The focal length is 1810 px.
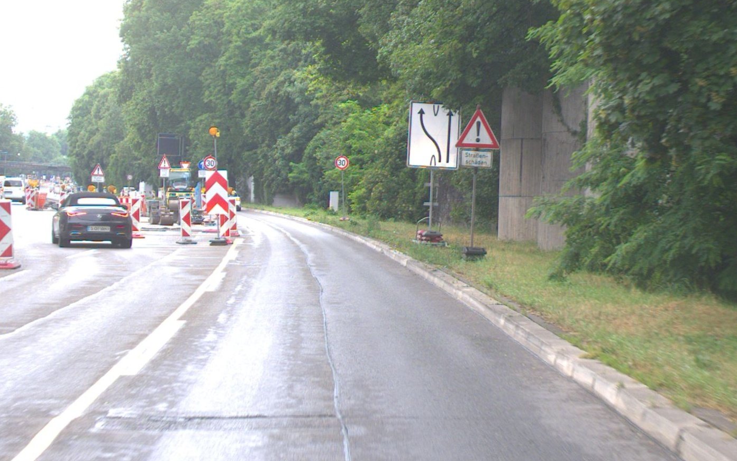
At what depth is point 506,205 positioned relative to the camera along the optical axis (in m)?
53.3

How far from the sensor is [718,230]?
75.5 ft

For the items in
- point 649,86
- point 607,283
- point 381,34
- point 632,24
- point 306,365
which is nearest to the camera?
point 306,365

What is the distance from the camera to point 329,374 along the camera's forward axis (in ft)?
47.7

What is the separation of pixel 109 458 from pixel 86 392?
290cm

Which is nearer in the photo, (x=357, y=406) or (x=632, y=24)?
(x=357, y=406)

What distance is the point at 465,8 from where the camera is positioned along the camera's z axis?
4237cm

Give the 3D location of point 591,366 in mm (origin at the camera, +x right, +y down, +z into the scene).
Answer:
(1751, 1057, 14222)

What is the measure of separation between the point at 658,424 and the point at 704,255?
12336mm

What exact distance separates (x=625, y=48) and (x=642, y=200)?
24.9ft

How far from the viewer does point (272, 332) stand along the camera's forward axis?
61.5 feet

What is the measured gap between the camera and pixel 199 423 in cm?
1165

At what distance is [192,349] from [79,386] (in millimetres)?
2903

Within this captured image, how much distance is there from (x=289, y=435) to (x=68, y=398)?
236cm

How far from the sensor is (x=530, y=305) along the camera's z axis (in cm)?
2083

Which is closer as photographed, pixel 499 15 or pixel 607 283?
pixel 607 283

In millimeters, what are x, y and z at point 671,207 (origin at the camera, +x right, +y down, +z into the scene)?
(4110, -317, 24617)

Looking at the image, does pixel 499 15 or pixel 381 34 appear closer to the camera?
pixel 499 15

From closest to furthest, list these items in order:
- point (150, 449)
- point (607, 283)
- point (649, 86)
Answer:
point (150, 449)
point (649, 86)
point (607, 283)

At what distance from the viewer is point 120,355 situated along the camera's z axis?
15971 mm

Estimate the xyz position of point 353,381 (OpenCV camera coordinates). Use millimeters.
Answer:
(-121, 1170, 14151)

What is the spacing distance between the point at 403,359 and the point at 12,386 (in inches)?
150

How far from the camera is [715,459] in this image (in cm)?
959
